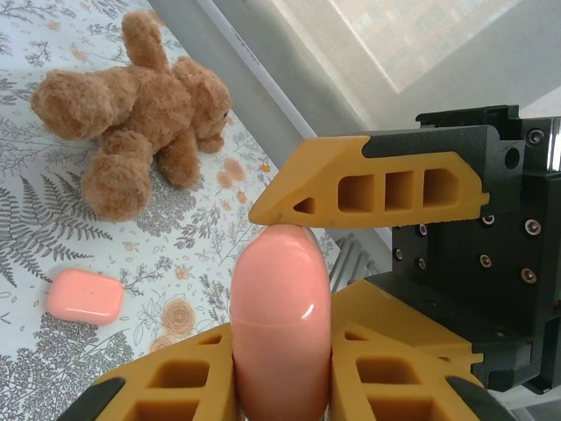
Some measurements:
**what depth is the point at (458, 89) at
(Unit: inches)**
24.7in

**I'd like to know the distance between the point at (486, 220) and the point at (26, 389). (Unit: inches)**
12.6in

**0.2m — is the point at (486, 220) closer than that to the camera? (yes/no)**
yes

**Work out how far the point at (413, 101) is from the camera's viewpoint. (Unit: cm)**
66.2cm

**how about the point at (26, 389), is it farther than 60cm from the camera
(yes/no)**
no

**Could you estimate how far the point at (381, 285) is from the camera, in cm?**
15.1cm

